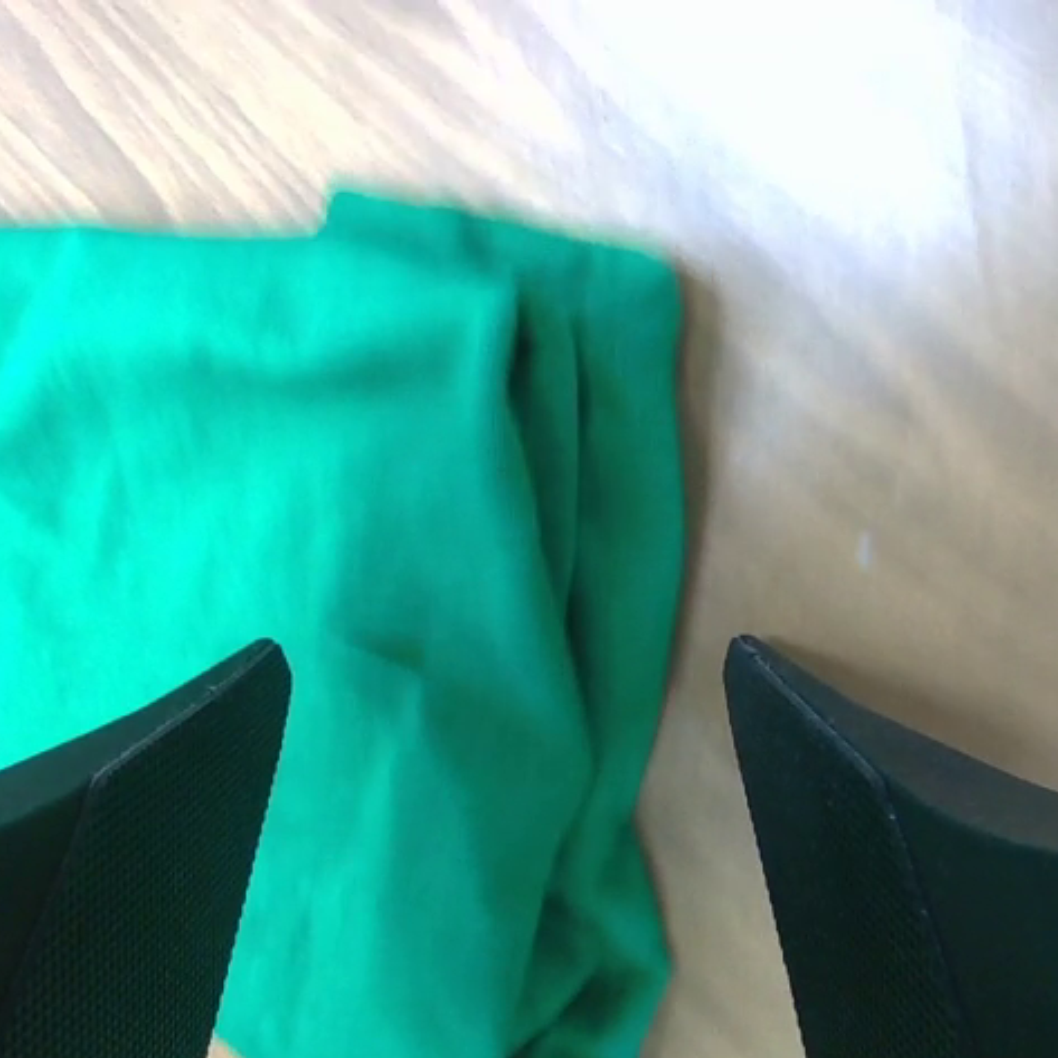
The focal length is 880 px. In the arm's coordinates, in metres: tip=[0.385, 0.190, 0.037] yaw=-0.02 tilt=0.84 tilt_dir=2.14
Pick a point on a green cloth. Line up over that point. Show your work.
Green cloth: at (376, 441)
Going straight down, the gripper lands at: (529, 644)
Offset right in the picture ≈ -0.033 m
Offset up in the picture ≈ 0.034 m
Picture right, in the arm's axes = (cos(yaw), sin(yaw)) = (cos(-0.02), sin(-0.02)) = (1.000, -0.020)
Picture up, in the arm's axes = (-sin(yaw), cos(yaw)) = (0.020, 1.000)
Move = offset right × picture right + offset up × picture up = -0.033 × (1.000, -0.020) + 0.034 × (0.020, 1.000) = (-0.032, 0.035) m
Target = tip + move = (0.385, 0.190) + (-0.032, 0.035) = (0.353, 0.225) m
Length of the move = √((-0.032)² + 0.035²) = 0.047 m
Already lined up (within 0.02 m)? 0.047 ≥ 0.02, so no
